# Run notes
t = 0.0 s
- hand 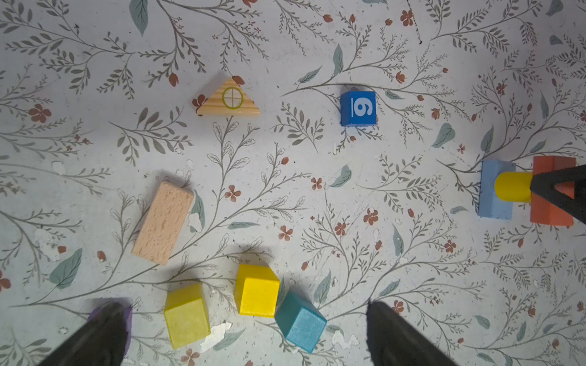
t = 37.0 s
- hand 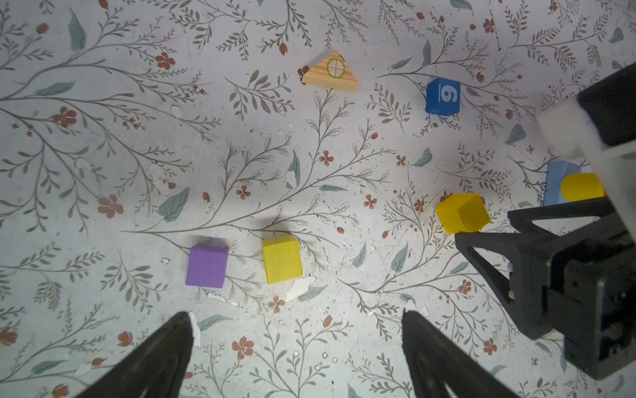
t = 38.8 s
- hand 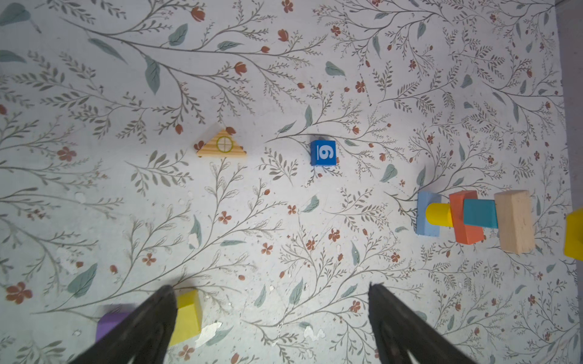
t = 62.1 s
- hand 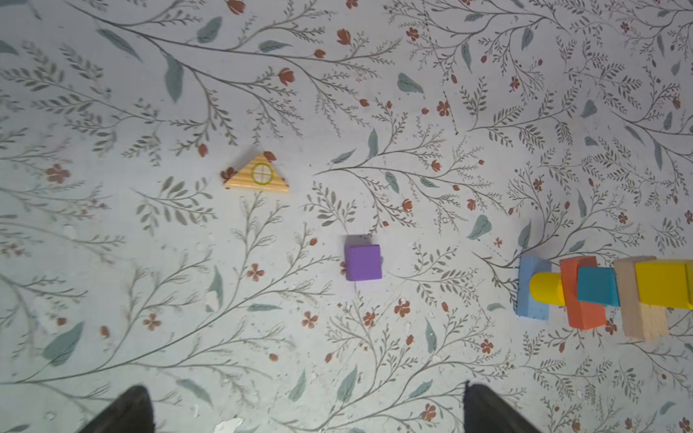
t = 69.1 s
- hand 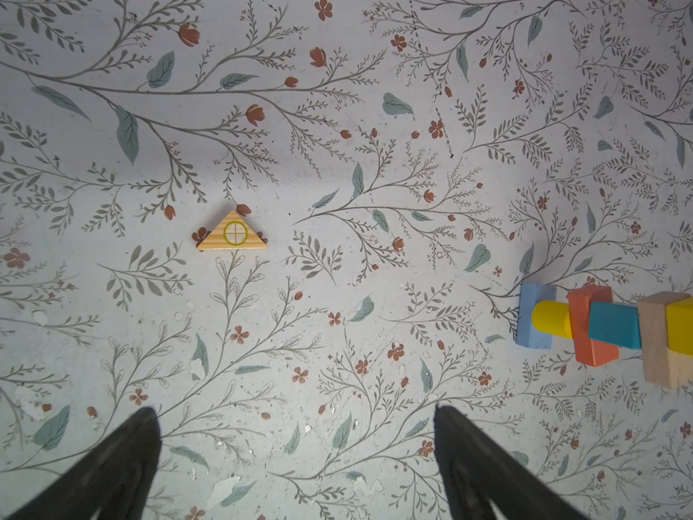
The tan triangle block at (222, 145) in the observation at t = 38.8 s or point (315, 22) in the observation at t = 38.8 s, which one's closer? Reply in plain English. The tan triangle block at (222, 145) in the observation at t = 38.8 s.
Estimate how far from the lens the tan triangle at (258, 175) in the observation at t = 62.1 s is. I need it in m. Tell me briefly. Looks like 0.274 meters.
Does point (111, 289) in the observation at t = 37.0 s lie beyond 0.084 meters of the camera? yes
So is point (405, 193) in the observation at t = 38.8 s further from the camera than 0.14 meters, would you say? yes
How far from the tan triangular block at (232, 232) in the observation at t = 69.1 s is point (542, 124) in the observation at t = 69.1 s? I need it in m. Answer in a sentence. It comes to 0.338 meters.
